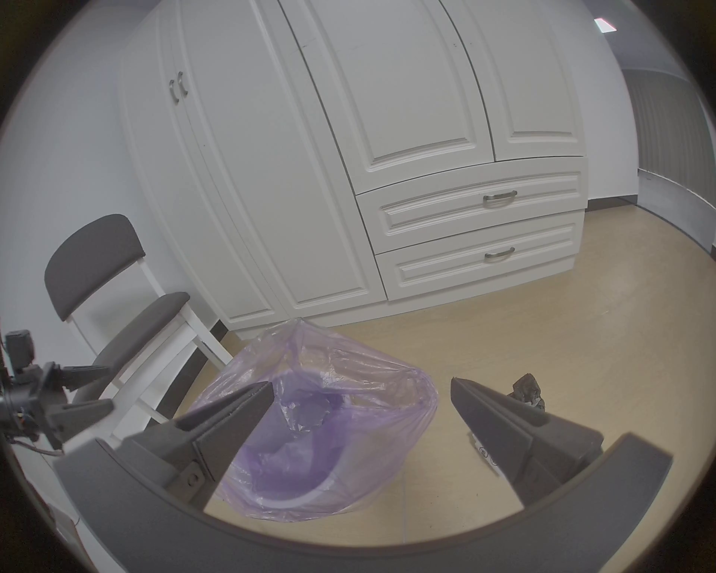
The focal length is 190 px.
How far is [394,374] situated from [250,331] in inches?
34.05

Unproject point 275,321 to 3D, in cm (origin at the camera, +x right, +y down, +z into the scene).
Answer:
(-35.2, 14.7, 78.5)

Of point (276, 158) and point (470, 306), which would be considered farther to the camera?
point (470, 306)

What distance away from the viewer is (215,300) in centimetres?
75.0

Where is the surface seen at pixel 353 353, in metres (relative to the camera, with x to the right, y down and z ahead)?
(-0.005, 0.084, 0.240)

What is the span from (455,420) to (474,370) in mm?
145

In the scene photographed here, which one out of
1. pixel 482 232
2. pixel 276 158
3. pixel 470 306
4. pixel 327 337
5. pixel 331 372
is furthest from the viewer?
pixel 470 306

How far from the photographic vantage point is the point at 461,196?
0.454 meters

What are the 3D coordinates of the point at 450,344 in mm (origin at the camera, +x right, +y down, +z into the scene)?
(279, 170, 533)

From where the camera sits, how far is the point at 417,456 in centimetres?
32.0

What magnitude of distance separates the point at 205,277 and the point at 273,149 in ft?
1.932

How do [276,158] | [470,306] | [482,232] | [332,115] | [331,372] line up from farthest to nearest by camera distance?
[470,306]
[482,232]
[276,158]
[332,115]
[331,372]

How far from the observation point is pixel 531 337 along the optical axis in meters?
0.428

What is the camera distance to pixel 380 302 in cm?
69.0

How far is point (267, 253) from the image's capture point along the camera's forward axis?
0.605 meters

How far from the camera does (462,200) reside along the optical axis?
45.8cm

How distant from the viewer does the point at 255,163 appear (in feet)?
1.468

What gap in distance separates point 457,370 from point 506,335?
0.190m

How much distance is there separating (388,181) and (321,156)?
185 millimetres

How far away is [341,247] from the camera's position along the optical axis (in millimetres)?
577

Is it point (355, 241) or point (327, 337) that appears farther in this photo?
point (355, 241)

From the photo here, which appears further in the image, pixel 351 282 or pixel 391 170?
pixel 351 282

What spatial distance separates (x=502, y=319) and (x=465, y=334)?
0.135 meters
